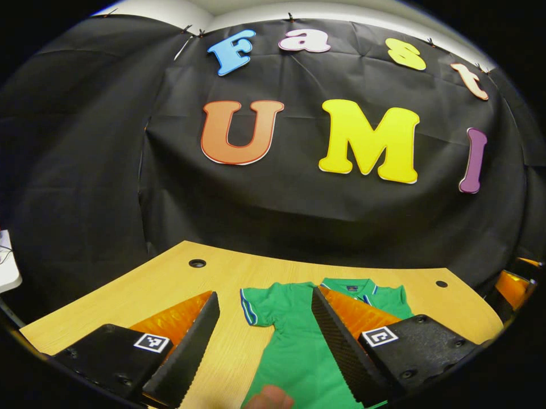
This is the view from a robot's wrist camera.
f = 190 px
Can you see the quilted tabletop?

No

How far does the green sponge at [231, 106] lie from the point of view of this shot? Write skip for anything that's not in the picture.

skip

depth of the point at [232, 99] relative to the wooden desk at [144, 295], how much more
Write skip for anything that's not in the picture.

Approximately 28 cm

